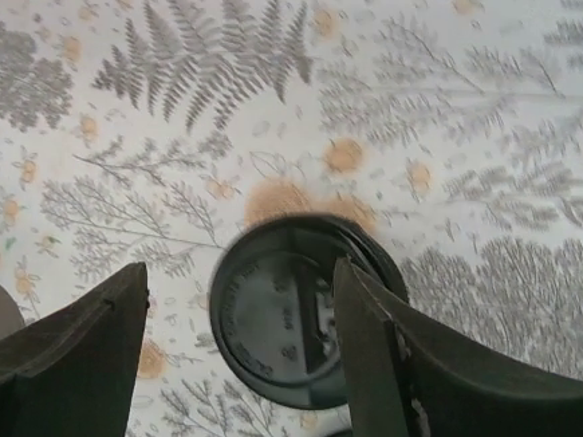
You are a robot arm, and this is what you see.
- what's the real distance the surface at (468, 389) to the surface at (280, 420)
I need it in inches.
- 11.9in
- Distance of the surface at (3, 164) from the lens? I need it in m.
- Approximately 0.384m.
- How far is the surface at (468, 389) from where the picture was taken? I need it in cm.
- Close to 6.5cm.
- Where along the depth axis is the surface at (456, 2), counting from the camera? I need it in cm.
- Depth: 30.0cm.
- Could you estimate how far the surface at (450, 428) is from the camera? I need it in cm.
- 6.8cm from the camera.
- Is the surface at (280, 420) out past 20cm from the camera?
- Yes.
